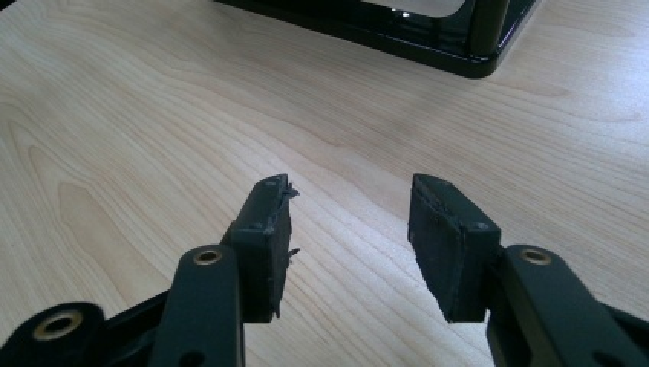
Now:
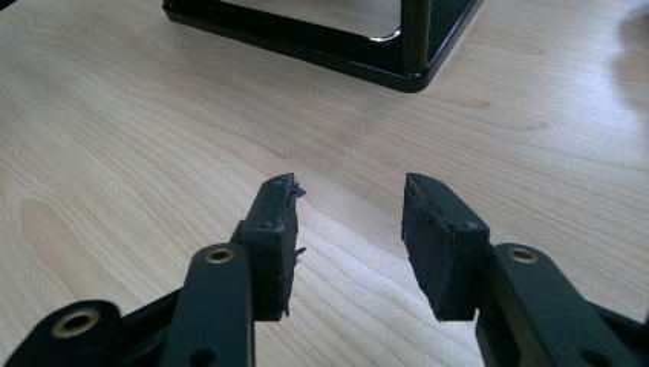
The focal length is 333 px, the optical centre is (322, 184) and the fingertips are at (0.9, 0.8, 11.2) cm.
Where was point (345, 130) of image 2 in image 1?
[403, 118]
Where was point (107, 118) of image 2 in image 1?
[144, 100]
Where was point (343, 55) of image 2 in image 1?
[399, 36]
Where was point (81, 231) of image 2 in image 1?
[120, 217]
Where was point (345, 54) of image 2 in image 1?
[400, 34]
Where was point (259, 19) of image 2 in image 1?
out of view
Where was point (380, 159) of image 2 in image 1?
[444, 150]
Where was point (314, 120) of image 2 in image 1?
[368, 106]
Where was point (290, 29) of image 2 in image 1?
[338, 7]
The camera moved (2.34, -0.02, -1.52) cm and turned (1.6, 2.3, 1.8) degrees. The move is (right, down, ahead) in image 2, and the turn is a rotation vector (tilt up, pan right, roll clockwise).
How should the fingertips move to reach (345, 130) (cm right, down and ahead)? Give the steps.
In image 1: (403, 118)
Lens distortion: small
With the camera's turn undone = (403, 118) rotated by (-1.6, -2.3, -1.8) degrees = (387, 126)
Shift in x = 387 - 345 = 42 px
Pixels from centre = 387 - 322 = 65 px
Depth = (focal length * move right - pixels from centre * move ahead) / shift = (333 * 2.34 - 65 * (-1.52)) / 42 = (779.22 - (-98.8)) / 42 = 878.02 / 42 = 20.9 cm
Right of the camera = (x - centre x) * depth / focal length = (345 - 322) * 20.9 / 333 = 1.4 cm
Down from the camera = (y - centre y) * depth / focal length = (130 - 184) * 20.9 / 333 = -3.4 cm
Offset = (right, down, depth) - fingertips = (1.4, -3.4, 20.9) - (0.9, 0.8, 11.2) = (0.5, -4.2, 9.7) cm
Is that point where the fingertips would close? no
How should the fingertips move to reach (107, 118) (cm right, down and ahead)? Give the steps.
In image 1: (144, 100)
Lens distortion: small
With the camera's turn undone = (144, 100) rotated by (-1.6, -2.3, -1.8) degrees = (125, 114)
Shift in x = 125 - 107 = 18 px
Pixels from centre = 125 - 322 = -197 px
Depth = (focal length * move right - pixels from centre * move ahead) / shift = (333 * 2.34 - (-197) * (-1.52)) / 18 = (779.22 - 299.44) / 18 = 479.78 / 18 = 26.7 cm
Right of the camera ≈ -17.4 cm
Down from the camera ≈ -5.3 cm
Offset = (right, down, depth) - fingertips = (-17.4, -5.3, 26.7) - (0.9, 0.8, 11.2) = (-18.3, -6.1, 15.5) cm
Is that point where the fingertips would close? no
